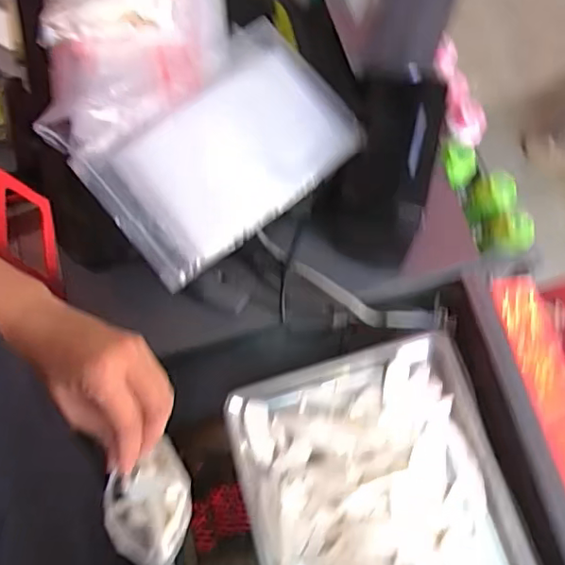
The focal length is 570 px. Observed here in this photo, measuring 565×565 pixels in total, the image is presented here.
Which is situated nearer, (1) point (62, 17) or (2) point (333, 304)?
(1) point (62, 17)

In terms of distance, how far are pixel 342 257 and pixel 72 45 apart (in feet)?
1.182

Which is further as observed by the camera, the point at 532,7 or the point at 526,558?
the point at 532,7

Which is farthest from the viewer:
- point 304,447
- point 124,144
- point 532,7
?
point 532,7

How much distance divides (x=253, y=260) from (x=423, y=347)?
0.217 m

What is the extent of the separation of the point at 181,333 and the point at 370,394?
0.233m

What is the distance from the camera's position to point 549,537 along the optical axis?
647 millimetres

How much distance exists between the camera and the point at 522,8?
6.745 feet

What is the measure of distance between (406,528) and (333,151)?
39.0cm

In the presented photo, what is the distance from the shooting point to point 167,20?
0.573 m

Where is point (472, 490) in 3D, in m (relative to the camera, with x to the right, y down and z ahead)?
(0.199, 0.218, 0.595)

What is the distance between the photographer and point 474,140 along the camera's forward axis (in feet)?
2.679

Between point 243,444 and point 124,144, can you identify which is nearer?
point 124,144

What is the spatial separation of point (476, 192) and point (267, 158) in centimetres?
36.1

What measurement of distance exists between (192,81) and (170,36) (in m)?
0.051

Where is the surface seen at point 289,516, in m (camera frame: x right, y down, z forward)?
(0.007, 0.243, 0.591)

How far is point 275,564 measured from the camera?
57.7 centimetres

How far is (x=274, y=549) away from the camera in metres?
0.581

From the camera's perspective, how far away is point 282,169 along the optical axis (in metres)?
0.552

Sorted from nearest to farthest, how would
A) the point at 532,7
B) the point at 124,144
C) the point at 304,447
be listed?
the point at 124,144
the point at 304,447
the point at 532,7

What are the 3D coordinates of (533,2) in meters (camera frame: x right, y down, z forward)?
(0.893, -0.997, 2.023)

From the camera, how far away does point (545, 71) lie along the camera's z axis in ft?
6.727

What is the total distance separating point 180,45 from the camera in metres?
0.581
